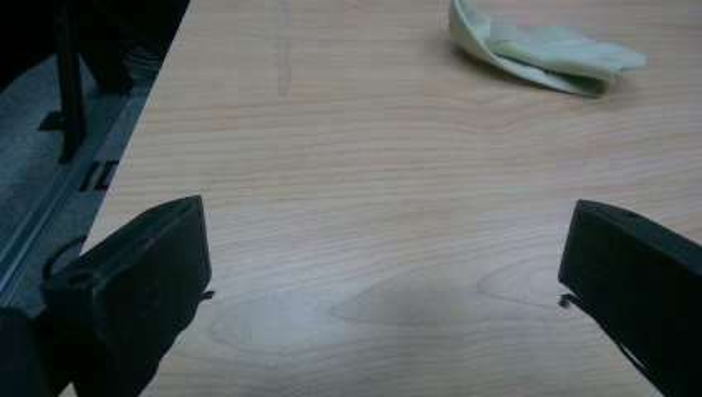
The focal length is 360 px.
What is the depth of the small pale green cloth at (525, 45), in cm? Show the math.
Real size ≈ 10.7 cm
Opposite edges: (449, 20), (612, 74)
Size in the image = √((612 - 449)² + (74 - 20)²) = 172 px
Depth = focal length × real size / size in the image = 360 × 10.7 / 172 = 22.4 cm
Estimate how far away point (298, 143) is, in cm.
19.2
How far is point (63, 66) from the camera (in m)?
1.16
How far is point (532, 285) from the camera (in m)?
0.14
